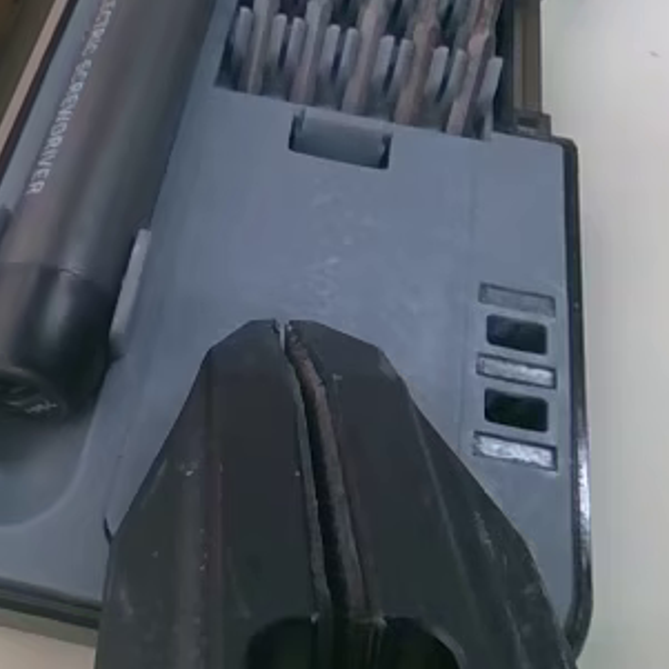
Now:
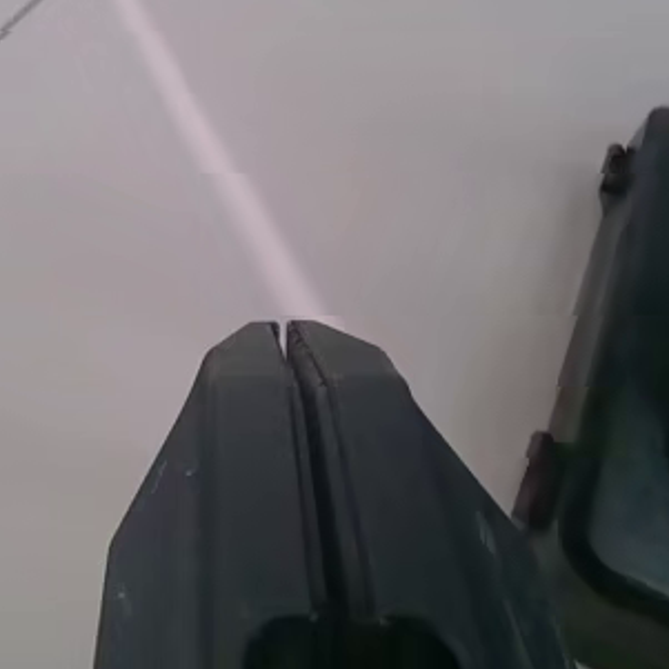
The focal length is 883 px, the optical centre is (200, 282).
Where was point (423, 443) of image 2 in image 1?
on the gripper
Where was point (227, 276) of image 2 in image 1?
out of view
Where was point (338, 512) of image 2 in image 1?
on the gripper
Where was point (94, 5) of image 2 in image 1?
out of view
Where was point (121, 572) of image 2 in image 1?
on the gripper
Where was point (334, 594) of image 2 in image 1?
on the gripper
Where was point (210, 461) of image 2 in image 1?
on the gripper
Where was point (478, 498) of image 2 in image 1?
on the gripper
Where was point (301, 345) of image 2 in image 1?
on the gripper
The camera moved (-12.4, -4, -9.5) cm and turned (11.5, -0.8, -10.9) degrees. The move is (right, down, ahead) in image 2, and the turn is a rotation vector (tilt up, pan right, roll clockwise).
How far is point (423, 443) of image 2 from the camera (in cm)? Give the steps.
Match in image 1: it moves with the camera, so can't triangulate
Depth by eye: about 7.1 cm
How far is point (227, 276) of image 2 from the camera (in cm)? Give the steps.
Match in image 1: out of view, so can't triangulate
Depth by eye: about 25.0 cm
